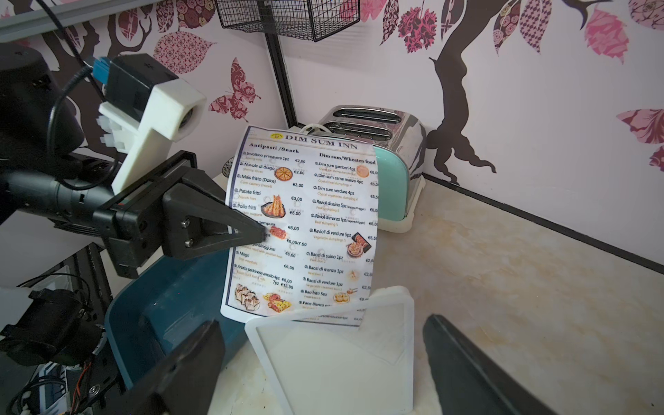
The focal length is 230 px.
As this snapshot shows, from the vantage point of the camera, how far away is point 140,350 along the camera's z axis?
40.7 cm

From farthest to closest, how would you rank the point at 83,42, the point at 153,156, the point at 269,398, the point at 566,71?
the point at 83,42
the point at 566,71
the point at 269,398
the point at 153,156

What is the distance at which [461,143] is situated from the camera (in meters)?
0.558

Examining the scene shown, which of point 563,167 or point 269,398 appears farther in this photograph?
point 563,167

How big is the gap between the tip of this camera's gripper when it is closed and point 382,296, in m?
0.145

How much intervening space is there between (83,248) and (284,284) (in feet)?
2.467

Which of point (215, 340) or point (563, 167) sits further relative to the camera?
point (563, 167)

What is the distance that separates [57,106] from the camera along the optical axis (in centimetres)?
16.6

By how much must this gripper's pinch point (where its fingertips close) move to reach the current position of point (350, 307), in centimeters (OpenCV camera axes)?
(2.5, 4.7, 12.9)

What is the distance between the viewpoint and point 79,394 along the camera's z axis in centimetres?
38.5

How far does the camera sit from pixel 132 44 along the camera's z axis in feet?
1.884

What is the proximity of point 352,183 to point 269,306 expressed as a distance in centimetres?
13.6

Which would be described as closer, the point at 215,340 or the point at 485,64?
the point at 215,340

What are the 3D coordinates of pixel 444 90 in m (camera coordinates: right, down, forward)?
(0.272, -0.229, 0.523)

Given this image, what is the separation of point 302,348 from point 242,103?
77.9cm

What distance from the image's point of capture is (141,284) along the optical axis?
460mm

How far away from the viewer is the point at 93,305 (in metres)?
0.513

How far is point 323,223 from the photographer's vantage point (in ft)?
0.696

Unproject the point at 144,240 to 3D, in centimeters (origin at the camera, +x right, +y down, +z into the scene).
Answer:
(-13.8, 2.9, 17.9)

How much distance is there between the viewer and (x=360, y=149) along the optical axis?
0.747ft

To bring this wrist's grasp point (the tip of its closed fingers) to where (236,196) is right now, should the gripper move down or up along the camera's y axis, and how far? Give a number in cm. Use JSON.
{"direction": "up", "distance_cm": 5.3}

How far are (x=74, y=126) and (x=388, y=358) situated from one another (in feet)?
1.171

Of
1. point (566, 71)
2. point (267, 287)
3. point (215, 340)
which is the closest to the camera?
point (215, 340)

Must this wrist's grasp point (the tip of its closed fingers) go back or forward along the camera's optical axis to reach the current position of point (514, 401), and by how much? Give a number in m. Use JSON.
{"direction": "back", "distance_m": 0.040}

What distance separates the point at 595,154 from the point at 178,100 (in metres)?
0.630

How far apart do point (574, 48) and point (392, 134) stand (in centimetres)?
29.4

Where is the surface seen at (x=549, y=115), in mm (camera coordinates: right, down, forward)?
(414, -143, 425)
